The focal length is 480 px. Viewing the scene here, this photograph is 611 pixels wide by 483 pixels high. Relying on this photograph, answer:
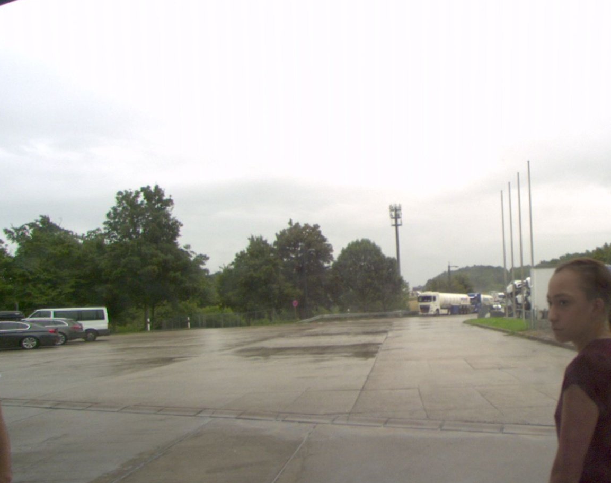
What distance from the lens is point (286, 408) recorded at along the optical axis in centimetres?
788

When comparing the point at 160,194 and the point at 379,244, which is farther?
the point at 379,244

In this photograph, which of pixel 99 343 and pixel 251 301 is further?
pixel 251 301

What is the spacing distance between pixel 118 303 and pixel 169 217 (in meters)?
8.65

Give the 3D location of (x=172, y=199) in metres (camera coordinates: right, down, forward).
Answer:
(-11.52, -3.58, 49.65)

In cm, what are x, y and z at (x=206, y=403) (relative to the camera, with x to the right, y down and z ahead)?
(-167, 288, 881)

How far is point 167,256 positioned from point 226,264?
17.2m

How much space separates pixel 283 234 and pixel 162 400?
53.2 m

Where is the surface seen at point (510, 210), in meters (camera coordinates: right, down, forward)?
(14.39, -2.30, 32.06)

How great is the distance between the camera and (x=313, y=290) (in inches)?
2362

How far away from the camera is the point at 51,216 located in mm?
87833

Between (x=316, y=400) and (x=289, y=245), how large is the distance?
172ft

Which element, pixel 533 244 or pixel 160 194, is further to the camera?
pixel 160 194

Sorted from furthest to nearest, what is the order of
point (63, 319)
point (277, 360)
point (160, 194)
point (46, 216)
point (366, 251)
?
point (46, 216) → point (366, 251) → point (160, 194) → point (63, 319) → point (277, 360)

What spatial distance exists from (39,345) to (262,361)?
1543cm

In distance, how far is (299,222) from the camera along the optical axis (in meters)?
65.8

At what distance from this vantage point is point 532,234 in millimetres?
26966

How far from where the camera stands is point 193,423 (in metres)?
7.45

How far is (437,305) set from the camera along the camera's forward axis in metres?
66.0

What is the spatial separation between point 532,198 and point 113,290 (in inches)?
1377

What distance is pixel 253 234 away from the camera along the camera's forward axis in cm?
5946

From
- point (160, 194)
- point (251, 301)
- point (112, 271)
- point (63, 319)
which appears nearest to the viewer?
point (63, 319)

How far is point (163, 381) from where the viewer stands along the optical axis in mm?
12124
